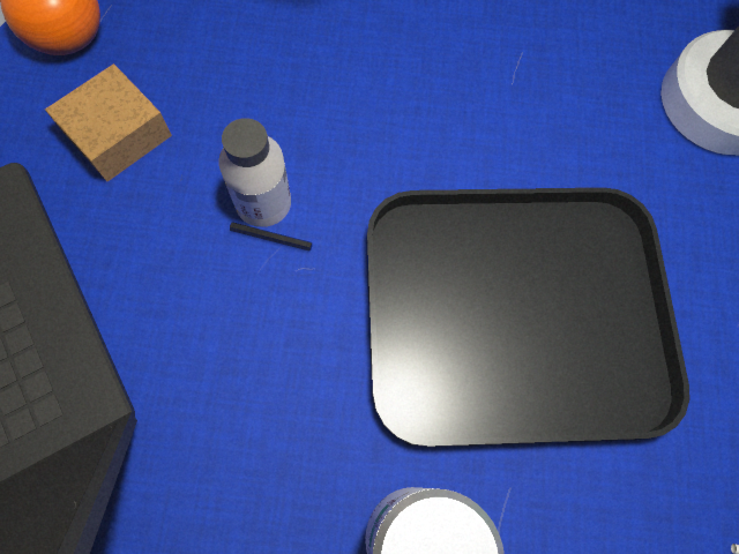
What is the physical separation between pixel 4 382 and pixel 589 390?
16.50 inches

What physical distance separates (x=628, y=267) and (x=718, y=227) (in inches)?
3.54

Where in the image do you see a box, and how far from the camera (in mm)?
[110,121], 466 mm

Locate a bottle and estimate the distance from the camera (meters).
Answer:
(254,173), 0.409 meters

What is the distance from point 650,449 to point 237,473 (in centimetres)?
29.6

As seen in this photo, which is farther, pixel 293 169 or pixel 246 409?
pixel 293 169

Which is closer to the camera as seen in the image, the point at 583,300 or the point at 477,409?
the point at 477,409

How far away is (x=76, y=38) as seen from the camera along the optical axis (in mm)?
493

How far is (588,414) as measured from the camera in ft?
1.44

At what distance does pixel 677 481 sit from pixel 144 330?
1.319ft

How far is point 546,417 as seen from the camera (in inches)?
17.17

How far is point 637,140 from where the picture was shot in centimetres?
51.9

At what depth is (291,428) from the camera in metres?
0.43

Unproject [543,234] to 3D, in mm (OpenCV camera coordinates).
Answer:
(140, -34, 483)

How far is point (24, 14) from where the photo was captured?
0.47 m

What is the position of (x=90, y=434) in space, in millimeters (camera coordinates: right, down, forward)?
(-190, 108, 409)

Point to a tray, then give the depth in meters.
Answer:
(521, 319), 0.460 meters

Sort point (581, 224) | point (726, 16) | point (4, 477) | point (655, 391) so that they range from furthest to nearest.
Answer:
point (726, 16)
point (581, 224)
point (655, 391)
point (4, 477)

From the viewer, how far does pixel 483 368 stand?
1.463 ft

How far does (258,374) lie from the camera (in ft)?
1.45
